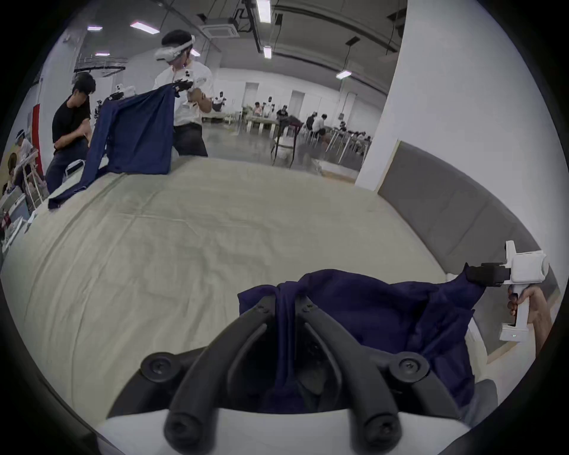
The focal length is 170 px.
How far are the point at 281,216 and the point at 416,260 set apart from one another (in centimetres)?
52.0

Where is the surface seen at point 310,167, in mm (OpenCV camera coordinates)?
(451, -1080, 2854)

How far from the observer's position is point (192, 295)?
9.84 inches

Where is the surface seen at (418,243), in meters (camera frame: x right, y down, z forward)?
(0.596, 0.070, 0.597)

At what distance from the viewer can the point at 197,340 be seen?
0.195m

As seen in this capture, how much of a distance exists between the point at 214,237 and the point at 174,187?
302mm

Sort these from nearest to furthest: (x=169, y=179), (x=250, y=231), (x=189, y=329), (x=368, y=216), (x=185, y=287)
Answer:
(x=189, y=329), (x=185, y=287), (x=250, y=231), (x=169, y=179), (x=368, y=216)

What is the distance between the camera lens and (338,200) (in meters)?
0.695

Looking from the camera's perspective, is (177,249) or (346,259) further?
(346,259)

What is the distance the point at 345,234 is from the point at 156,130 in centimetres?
85.7

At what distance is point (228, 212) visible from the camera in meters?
0.452

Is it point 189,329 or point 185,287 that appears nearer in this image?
point 189,329

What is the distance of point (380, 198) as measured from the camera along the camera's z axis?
911mm

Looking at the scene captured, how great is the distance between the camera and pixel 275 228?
0.446 m

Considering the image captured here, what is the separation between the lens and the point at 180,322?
0.207 metres

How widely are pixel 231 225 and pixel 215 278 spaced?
0.159m

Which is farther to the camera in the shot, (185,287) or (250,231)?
(250,231)

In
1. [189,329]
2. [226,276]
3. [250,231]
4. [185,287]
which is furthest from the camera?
[250,231]

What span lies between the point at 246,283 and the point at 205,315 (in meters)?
0.098

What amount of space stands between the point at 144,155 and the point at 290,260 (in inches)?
29.00

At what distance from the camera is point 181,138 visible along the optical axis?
2.772ft

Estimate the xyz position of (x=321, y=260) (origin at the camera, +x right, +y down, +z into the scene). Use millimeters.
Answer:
(87, 78, 393)

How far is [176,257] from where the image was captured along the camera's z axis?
29.7cm
